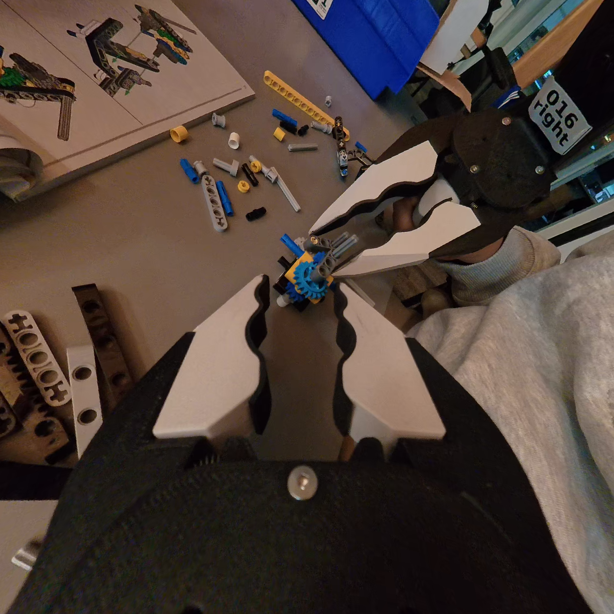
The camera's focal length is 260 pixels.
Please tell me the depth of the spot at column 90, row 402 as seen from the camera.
9.6 centimetres
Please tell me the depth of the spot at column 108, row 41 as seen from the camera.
15.7 centimetres
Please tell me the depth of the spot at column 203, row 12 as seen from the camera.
22.4 centimetres
